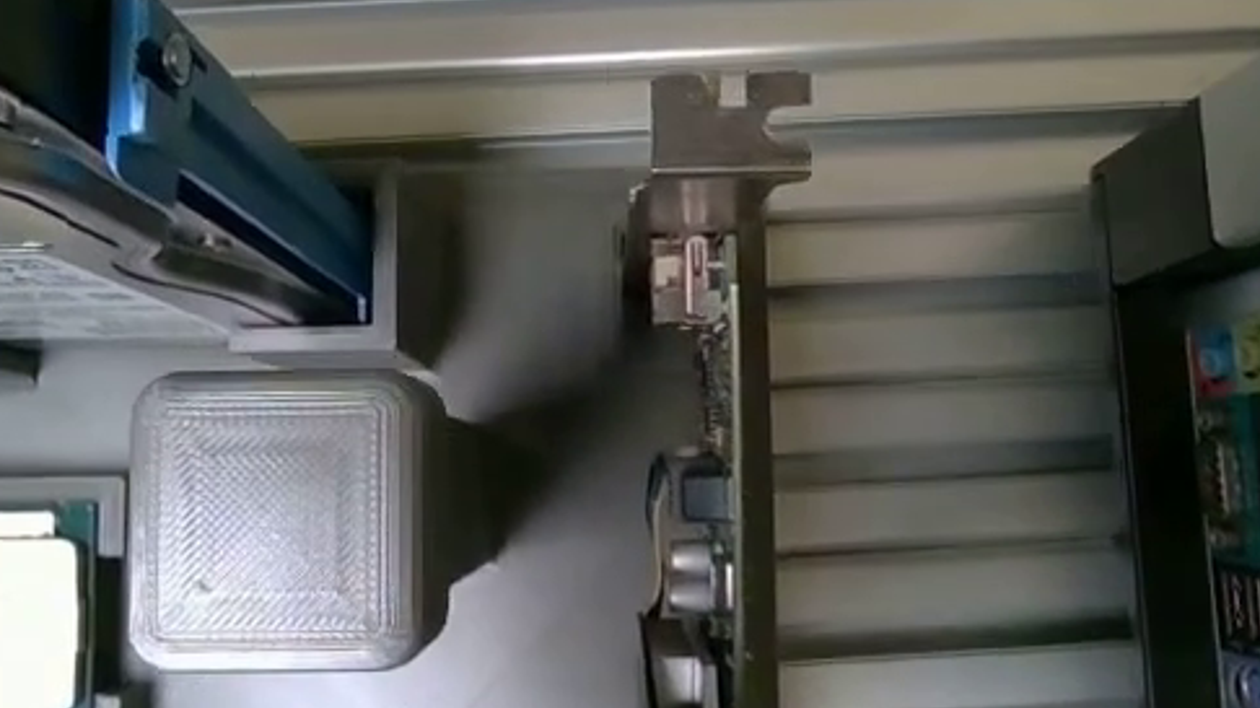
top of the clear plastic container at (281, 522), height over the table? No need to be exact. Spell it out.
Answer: Fourteen centimetres
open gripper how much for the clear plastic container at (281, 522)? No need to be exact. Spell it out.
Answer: Three centimetres
